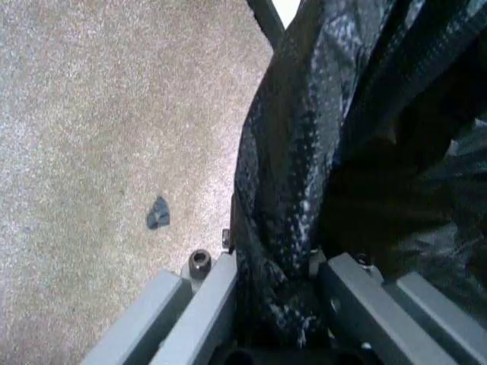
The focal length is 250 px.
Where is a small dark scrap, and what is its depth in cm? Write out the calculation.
Location: (157, 217)
Edges: (148, 212), (169, 212)
Apparent size = 169 - 148 = 21 px
Physical size ~ 3.7 cm
Distance from the camera = focal length * physical size / apparent size = 250 * 3.7 / 21 = 44.0 cm
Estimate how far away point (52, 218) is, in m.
0.33
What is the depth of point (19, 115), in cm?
28.3
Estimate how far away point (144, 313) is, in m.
0.07
